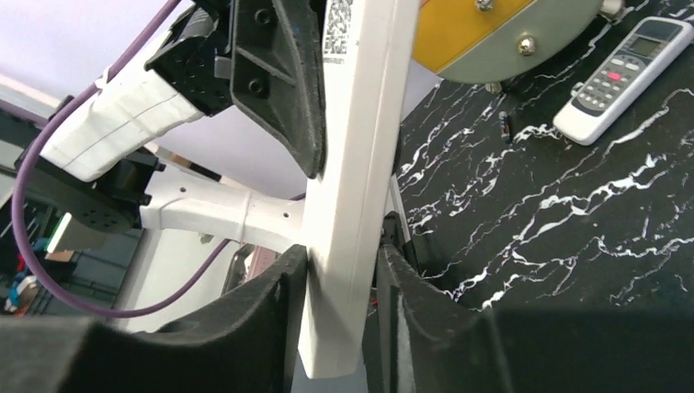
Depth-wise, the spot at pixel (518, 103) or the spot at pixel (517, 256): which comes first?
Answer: The spot at pixel (517, 256).
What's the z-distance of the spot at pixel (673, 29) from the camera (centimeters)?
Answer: 35.2 centimeters.
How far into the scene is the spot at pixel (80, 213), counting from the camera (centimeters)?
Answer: 41.7 centimeters.
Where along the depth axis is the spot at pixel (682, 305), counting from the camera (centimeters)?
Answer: 27.5 centimeters.
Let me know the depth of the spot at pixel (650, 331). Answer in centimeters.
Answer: 3.2 centimeters.
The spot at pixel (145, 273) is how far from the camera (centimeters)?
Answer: 232.1 centimeters.
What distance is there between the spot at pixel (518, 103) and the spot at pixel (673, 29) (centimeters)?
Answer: 17.4 centimeters.
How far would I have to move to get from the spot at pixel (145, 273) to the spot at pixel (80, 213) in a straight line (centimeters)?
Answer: 214.3 centimeters.
